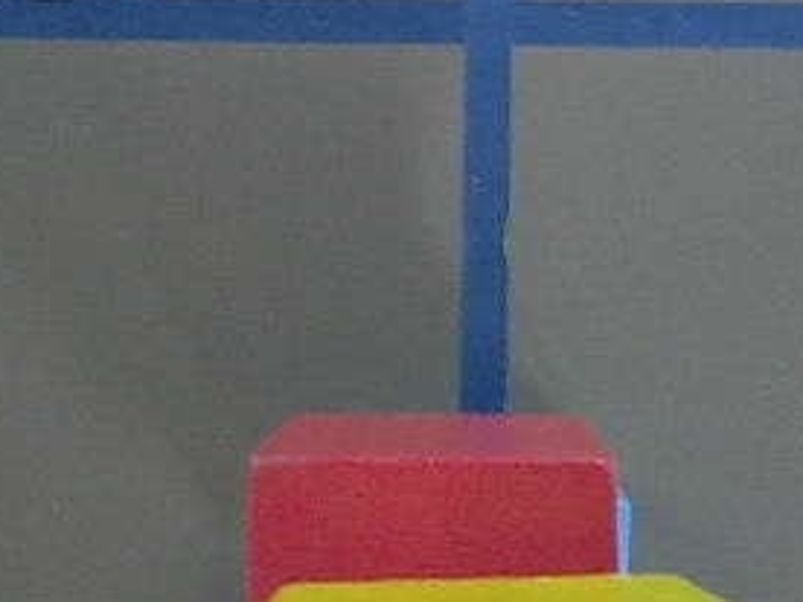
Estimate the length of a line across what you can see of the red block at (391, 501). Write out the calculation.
Actual size ~ 5.0 cm
Endpoints: (249, 518), (619, 476)
Size in pixels = sqrt((619 - 249)**2 + (518 - 476)**2) = 372 px
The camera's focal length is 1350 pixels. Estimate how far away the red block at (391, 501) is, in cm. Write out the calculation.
Distance from the camera = focal length * actual size / size in pixels = 1350 * 5.0 / 372 = 18.1 cm
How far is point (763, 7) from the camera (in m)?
0.29
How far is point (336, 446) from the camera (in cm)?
19.4
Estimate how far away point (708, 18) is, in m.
0.29
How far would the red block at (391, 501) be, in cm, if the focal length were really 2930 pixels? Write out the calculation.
Distance from the camera = focal length * actual size / size in pixels = 2930 * 5.0 / 372 = 39.4 cm
